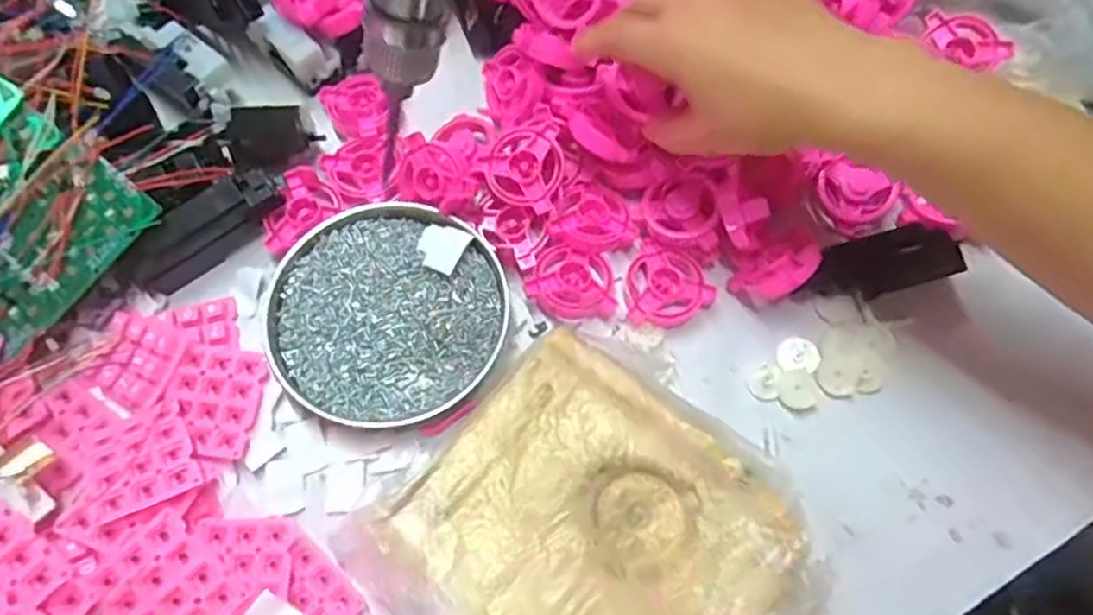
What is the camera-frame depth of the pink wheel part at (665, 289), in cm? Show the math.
Edge pixels: (624, 289), (716, 289)
Actual size parallel to the image plane: about 5.6 cm
Size in the image = 716 - 624 = 92 px
Focal length: about 670 px
Distance from the camera = focal length * actual size / size in the image = 670 * 5.6 / 92 = 40.8 cm
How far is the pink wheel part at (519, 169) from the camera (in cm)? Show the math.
Edge pixels: (539, 123), (539, 215)
Actual size parallel to the image plane: about 5.6 cm
Size in the image = 215 - 123 = 92 px
Distance from the camera = focal length * actual size / size in the image = 670 * 5.6 / 92 = 40.8 cm
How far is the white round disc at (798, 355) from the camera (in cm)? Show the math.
Edge pixels: (775, 355), (820, 355)
Actual size parallel to the image plane: about 2.7 cm
Size in the image = 820 - 775 = 45 px
Distance from the camera = focal length * actual size / size in the image = 670 * 2.7 / 45 = 40.2 cm
